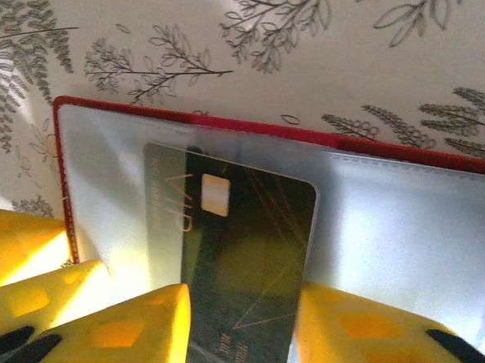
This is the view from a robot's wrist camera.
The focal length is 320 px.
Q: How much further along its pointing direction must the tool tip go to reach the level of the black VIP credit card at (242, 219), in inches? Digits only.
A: 0.3
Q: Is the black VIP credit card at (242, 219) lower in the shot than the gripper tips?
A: No
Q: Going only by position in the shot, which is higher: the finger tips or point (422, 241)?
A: Point (422, 241)
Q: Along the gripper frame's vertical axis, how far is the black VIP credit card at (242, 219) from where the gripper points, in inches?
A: 0.9 up
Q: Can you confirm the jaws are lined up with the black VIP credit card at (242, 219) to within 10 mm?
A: No
